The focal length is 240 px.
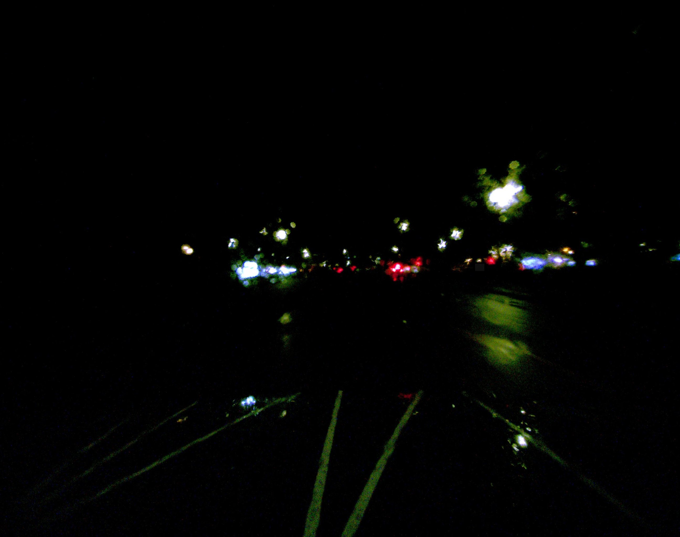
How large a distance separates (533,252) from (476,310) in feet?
202

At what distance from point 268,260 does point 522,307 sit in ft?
152

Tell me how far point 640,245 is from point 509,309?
69.1m

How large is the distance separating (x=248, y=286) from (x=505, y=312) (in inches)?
644

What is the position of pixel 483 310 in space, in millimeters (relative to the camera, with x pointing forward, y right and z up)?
(8629, 5147, -1432)

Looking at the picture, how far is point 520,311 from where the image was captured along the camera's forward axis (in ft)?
27.7

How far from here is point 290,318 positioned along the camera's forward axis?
27.0 ft

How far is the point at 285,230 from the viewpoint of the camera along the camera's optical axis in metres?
38.8

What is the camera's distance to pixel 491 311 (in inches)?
331

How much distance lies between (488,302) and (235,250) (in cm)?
6136

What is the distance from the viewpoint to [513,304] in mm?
9822

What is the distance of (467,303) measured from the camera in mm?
10395

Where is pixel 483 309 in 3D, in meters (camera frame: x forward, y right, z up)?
(8.89, 5.29, -1.42)

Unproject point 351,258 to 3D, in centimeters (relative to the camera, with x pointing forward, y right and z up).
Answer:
(4307, 189, 230)

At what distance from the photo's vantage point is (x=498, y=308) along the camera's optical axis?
9168mm

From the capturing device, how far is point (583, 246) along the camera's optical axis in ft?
171

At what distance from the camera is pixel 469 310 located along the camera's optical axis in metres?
8.61
